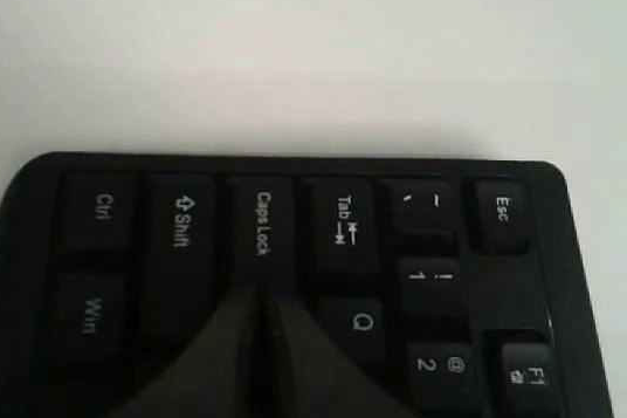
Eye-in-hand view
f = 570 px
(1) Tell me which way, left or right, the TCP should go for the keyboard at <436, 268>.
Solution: right
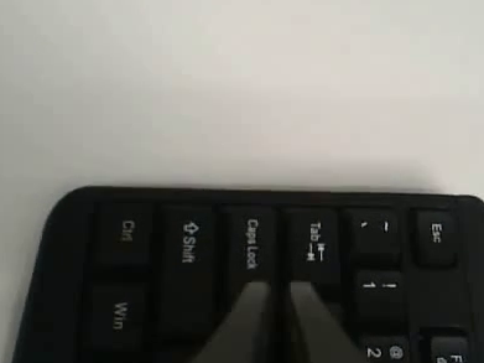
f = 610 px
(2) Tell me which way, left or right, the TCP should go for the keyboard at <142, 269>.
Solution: left
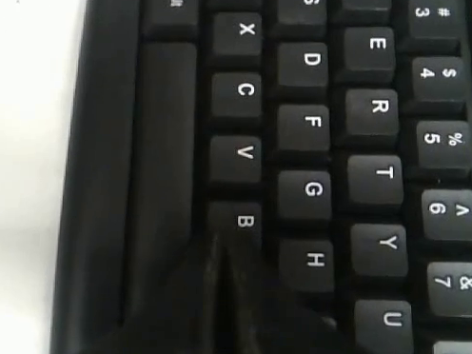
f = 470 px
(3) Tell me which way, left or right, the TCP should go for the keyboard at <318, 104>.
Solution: right
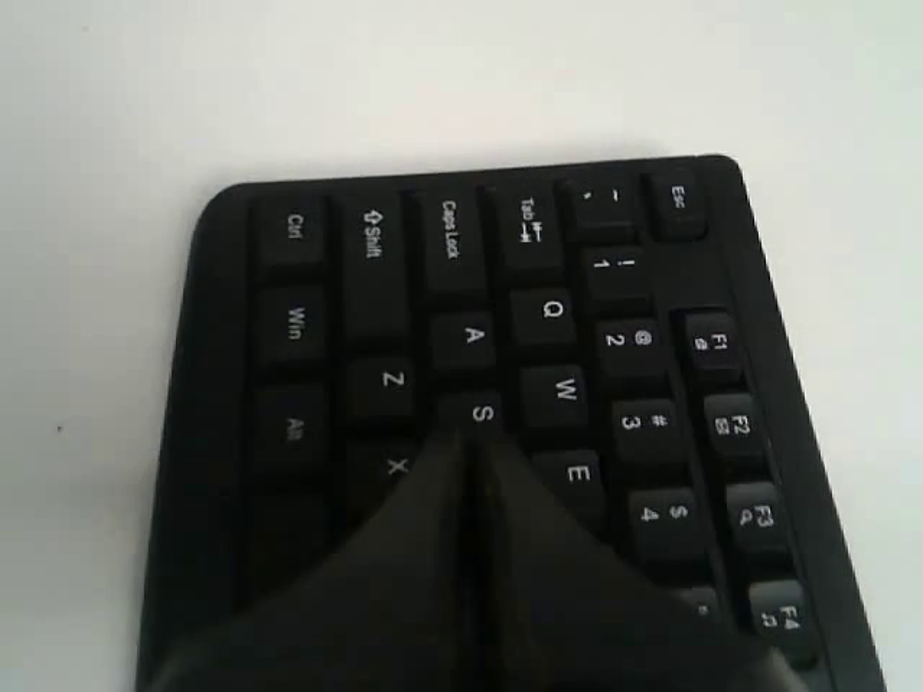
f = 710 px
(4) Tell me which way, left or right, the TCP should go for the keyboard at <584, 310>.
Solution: right
